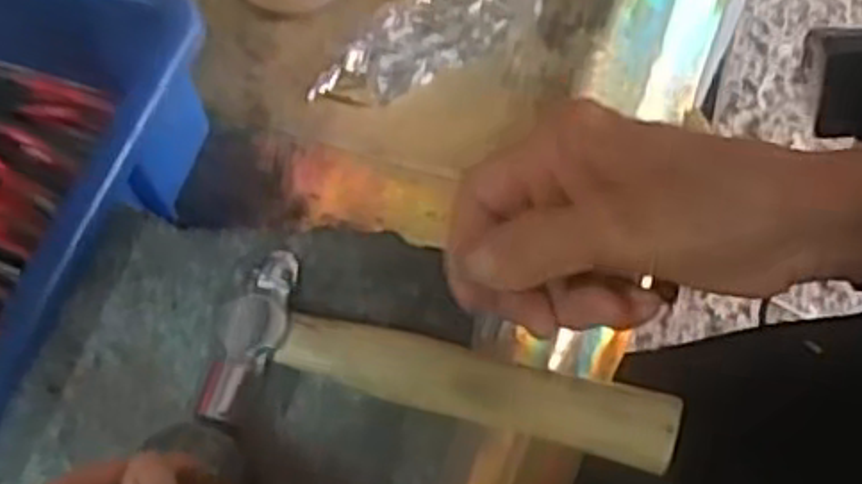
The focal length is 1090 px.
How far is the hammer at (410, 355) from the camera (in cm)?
35.3
